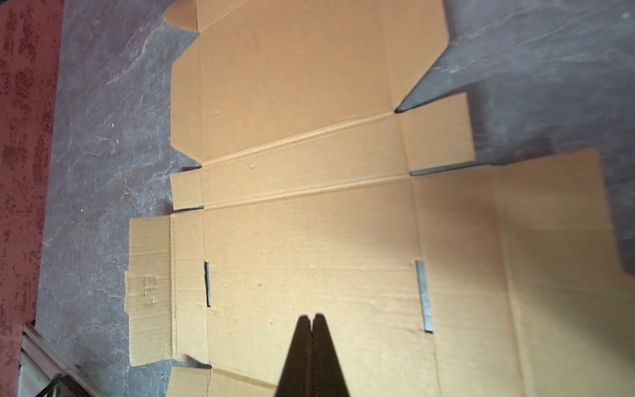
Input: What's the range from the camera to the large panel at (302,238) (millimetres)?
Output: 202 mm.
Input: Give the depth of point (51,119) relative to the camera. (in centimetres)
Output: 50.6 cm.
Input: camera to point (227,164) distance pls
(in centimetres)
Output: 24.3 cm.
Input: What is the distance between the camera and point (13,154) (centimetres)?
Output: 46.0 cm.
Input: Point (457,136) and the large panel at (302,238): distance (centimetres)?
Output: 12.5 cm.
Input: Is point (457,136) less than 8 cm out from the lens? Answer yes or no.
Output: No.
